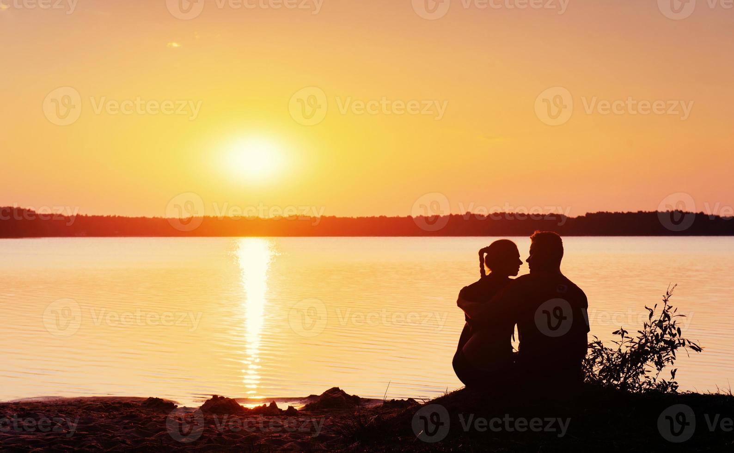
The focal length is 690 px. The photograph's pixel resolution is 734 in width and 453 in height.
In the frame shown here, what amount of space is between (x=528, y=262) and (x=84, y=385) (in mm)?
11702

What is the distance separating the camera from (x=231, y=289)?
45.0 m

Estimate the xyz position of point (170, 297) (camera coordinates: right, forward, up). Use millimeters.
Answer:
(-10750, 37625, -3913)

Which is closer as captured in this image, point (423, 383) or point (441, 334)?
point (423, 383)

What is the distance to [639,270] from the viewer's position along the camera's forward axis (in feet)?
195

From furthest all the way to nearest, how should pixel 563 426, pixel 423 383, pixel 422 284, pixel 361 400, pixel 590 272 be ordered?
pixel 590 272 > pixel 422 284 > pixel 423 383 > pixel 361 400 > pixel 563 426

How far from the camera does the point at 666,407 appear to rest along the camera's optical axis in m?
8.41

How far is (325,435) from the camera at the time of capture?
9.73m

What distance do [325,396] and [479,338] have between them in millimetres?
5059

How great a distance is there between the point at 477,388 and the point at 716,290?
35.6m

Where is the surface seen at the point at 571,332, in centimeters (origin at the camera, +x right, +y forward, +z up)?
(246, 829, -127)

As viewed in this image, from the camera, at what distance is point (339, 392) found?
528 inches

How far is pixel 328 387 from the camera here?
16.0m

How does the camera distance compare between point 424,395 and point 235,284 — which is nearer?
point 424,395

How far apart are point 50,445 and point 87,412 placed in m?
2.54

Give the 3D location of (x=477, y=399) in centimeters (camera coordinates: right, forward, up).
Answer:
(144, 891, -224)

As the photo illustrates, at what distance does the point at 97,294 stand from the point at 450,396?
34472mm

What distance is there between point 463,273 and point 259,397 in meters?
44.2

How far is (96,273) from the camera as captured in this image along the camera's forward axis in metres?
59.9

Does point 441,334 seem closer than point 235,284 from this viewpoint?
Yes

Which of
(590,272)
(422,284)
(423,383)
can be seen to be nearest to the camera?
(423,383)

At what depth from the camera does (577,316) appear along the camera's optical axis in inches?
326

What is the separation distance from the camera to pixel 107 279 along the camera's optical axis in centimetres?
5216
